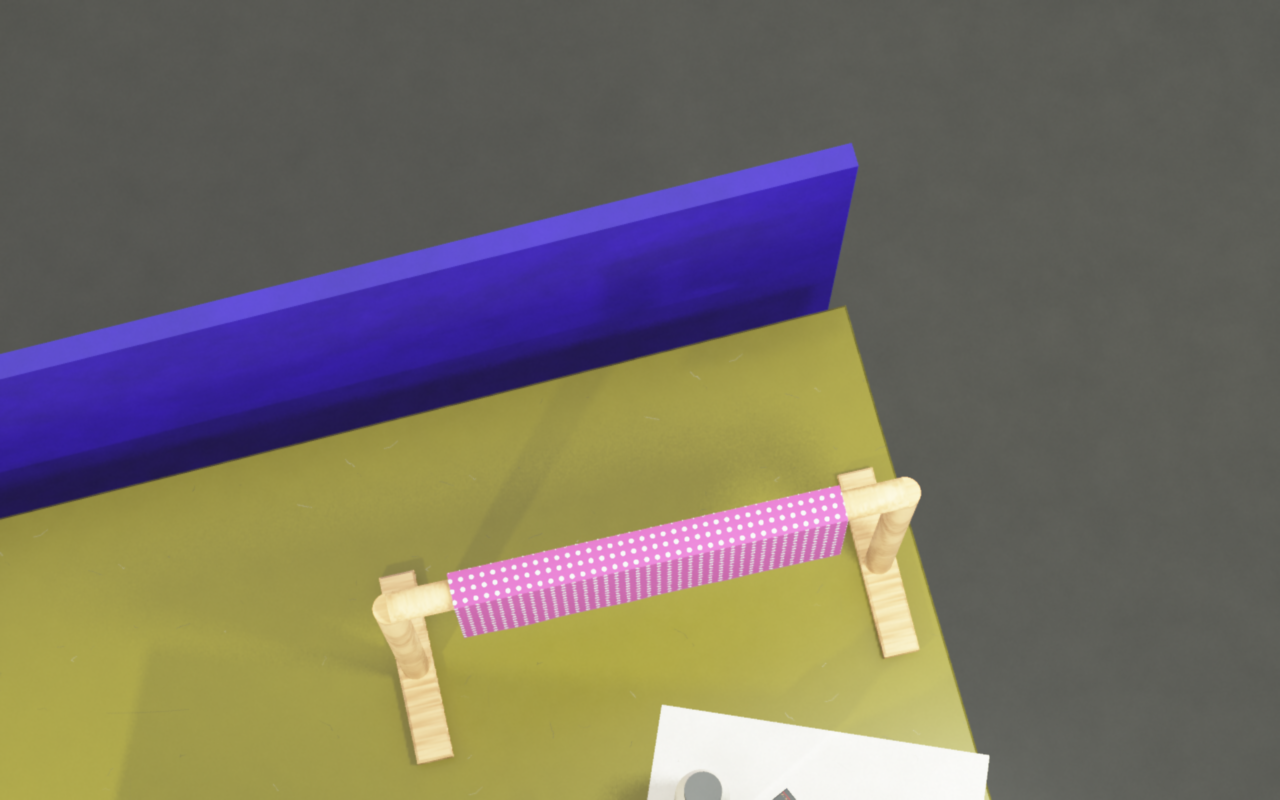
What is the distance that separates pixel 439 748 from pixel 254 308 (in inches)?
15.65

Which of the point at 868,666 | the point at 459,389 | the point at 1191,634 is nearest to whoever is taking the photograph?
the point at 868,666

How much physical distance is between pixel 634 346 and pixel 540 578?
20.38 inches

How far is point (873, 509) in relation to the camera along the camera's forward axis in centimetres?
205.9

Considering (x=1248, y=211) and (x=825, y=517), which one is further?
(x=1248, y=211)

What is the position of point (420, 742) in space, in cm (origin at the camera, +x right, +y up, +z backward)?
(-18.1, -28.2, -226.9)

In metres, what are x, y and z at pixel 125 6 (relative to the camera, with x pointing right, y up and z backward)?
(-0.623, 0.477, -3.337)

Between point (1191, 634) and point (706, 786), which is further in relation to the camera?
point (1191, 634)

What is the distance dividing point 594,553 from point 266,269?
129.9 cm

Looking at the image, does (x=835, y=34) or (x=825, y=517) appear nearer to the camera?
(x=825, y=517)

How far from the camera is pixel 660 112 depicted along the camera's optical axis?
329.9 cm

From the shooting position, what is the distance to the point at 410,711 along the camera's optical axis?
227.5cm

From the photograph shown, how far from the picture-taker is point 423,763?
227.1cm

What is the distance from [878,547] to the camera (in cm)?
221.6

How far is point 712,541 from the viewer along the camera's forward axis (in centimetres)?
204.7

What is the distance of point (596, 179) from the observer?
3.277m

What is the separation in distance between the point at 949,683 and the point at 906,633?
55 mm

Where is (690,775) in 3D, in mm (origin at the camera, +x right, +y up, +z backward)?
(40, -296, -2174)

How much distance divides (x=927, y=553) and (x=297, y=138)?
89.6cm

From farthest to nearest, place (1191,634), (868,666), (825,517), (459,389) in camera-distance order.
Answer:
(1191,634)
(459,389)
(868,666)
(825,517)

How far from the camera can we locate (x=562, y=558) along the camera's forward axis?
204.3 cm

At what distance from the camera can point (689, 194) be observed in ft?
7.186

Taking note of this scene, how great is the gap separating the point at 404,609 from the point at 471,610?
0.051 metres
